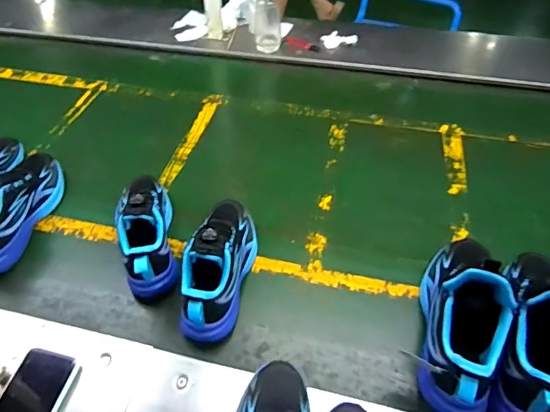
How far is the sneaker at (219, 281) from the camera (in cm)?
64.9
